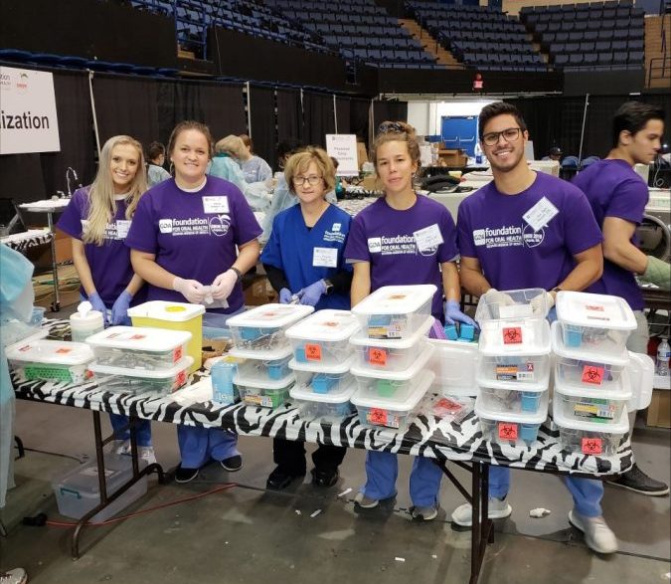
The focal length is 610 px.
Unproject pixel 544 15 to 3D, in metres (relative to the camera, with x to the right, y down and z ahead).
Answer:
(5.79, -7.66, 16.94)

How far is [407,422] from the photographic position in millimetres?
1738

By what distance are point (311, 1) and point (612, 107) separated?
8.01 meters

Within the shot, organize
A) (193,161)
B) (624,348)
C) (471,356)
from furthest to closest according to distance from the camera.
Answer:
(193,161) > (471,356) > (624,348)

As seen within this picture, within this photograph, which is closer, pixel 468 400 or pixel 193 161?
pixel 468 400

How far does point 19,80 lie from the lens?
5762 mm

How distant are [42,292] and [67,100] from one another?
2105 millimetres

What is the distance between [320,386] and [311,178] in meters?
0.86

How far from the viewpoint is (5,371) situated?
192 cm

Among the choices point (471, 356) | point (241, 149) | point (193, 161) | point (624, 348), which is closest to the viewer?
point (624, 348)

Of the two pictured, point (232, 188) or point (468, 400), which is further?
point (232, 188)

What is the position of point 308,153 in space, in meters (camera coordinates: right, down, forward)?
(-0.10, -0.52, 2.29)

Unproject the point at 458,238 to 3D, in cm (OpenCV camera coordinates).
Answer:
(45, -19, 221)

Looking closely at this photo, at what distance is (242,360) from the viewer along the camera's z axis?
1.90m

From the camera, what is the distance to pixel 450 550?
7.18 ft

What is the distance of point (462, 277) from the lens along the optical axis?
7.23 feet

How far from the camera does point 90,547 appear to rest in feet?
7.47

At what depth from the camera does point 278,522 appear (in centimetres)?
240

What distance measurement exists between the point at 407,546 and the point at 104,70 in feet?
22.2

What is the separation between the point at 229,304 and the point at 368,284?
0.65 m

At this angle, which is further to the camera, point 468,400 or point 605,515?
point 605,515

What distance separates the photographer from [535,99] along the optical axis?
45.1 feet

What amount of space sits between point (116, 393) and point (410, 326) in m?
0.98
